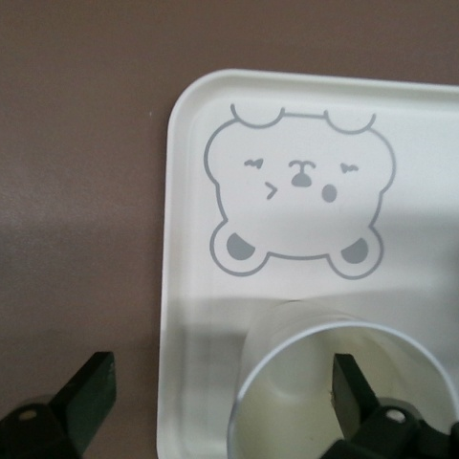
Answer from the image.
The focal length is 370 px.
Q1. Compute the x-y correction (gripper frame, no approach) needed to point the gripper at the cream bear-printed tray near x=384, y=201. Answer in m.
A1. Right by 0.086 metres, then up by 0.076 metres.

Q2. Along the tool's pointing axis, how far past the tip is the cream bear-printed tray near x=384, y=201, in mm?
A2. 45 millimetres.

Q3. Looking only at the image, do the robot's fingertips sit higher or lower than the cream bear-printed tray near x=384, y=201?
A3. Lower.

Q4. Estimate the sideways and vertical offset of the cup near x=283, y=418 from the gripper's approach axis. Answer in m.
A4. Right by 0.029 metres, then down by 0.036 metres.

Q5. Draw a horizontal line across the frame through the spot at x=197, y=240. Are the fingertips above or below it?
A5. Below.

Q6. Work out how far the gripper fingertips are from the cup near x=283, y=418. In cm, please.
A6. 5.3 centimetres.

